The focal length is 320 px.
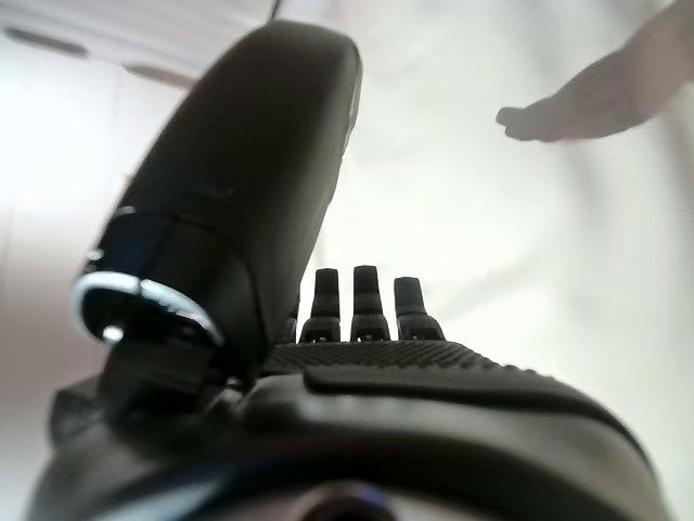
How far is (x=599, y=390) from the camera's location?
10.88 inches

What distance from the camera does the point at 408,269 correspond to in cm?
41.9
